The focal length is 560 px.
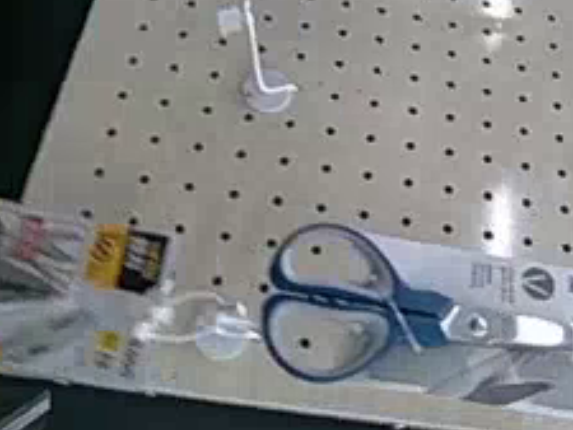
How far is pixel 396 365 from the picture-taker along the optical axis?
257 millimetres

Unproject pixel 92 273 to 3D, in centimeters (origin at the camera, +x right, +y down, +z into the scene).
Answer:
(-8.6, 2.6, 25.5)

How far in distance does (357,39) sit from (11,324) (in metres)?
0.300

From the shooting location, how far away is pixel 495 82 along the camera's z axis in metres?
0.414

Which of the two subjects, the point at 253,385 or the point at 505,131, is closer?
the point at 253,385

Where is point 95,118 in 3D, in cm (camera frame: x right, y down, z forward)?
(-12.7, -6.5, 37.2)

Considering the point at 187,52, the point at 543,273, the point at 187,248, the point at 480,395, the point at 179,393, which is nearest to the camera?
the point at 480,395

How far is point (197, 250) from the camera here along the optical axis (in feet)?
1.148

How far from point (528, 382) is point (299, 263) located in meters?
0.150

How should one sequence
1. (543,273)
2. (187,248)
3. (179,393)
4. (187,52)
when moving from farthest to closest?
(187,52), (187,248), (179,393), (543,273)

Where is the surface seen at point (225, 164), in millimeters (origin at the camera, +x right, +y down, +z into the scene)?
(-40, -34, 370)

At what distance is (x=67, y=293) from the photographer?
25.3 cm

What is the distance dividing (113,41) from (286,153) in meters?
0.148

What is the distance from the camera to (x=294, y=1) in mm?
420

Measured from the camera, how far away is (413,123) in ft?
1.296

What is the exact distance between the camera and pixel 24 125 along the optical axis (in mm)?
391

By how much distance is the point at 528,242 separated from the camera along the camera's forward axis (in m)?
0.376

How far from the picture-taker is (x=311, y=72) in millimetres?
401

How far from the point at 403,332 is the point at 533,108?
0.246 m

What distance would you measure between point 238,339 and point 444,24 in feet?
0.951

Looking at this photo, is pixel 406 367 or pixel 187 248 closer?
pixel 406 367

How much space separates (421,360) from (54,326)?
166 millimetres

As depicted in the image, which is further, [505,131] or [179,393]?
[505,131]
